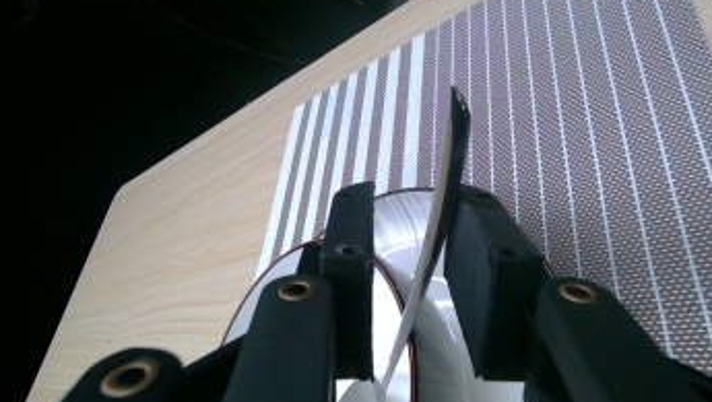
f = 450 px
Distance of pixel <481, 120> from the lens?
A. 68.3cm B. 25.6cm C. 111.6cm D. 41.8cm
B.
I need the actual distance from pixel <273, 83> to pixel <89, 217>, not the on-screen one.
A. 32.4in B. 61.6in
A.
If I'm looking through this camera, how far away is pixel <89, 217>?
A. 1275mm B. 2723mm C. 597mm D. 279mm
A.
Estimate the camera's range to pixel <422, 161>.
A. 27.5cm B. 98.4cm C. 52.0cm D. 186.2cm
A.
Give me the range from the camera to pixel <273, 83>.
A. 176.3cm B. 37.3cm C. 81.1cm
A.
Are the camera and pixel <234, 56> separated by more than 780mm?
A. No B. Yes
B.
